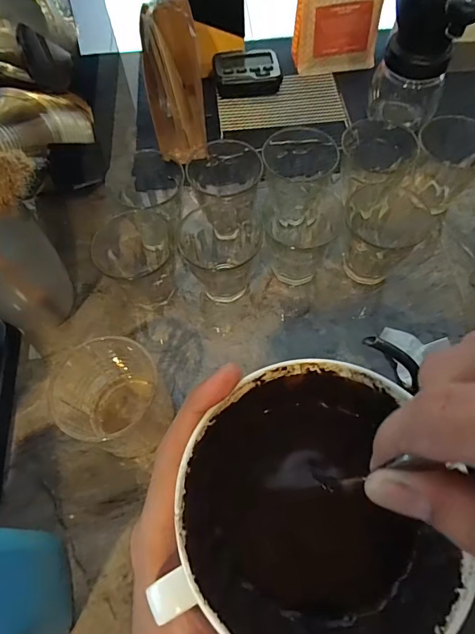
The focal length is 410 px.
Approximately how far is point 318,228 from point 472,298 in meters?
0.176

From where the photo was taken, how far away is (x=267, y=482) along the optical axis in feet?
0.608

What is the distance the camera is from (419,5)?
432 millimetres

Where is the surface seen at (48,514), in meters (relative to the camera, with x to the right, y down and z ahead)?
(-0.161, 0.168, 0.352)

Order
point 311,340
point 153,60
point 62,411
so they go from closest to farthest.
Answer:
point 62,411, point 311,340, point 153,60

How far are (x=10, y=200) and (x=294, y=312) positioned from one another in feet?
0.895

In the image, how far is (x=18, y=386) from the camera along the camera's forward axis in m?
0.410

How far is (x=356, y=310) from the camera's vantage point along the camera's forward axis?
1.421 ft

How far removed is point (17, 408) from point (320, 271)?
1.116 ft

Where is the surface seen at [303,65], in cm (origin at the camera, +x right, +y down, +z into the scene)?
(9.6, -36.5, 60.2)

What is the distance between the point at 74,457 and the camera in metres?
0.375

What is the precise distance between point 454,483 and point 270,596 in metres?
0.096

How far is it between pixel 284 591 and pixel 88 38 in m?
0.739

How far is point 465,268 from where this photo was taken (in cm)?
45.0

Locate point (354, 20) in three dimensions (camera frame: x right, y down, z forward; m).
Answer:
(0.159, -0.402, 0.561)

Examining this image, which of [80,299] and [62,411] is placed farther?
[80,299]

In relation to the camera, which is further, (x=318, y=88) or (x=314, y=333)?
(x=318, y=88)

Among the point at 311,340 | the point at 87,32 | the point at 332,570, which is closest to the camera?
the point at 332,570

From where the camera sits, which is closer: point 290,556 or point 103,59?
point 290,556

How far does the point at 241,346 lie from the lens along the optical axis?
418 millimetres

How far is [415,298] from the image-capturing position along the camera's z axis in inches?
17.26

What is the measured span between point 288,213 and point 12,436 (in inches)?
14.01

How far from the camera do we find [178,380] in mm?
408
